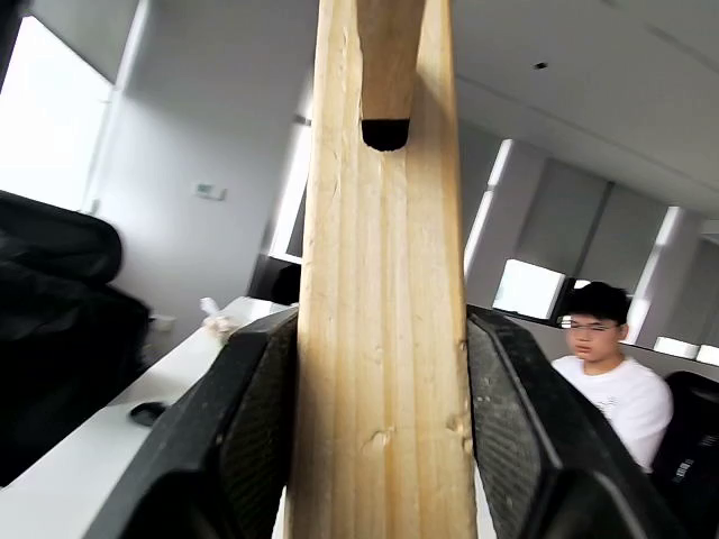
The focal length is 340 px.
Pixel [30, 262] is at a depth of 65.2 cm.
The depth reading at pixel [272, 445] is 6.9 cm.
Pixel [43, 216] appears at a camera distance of 66.9 cm.
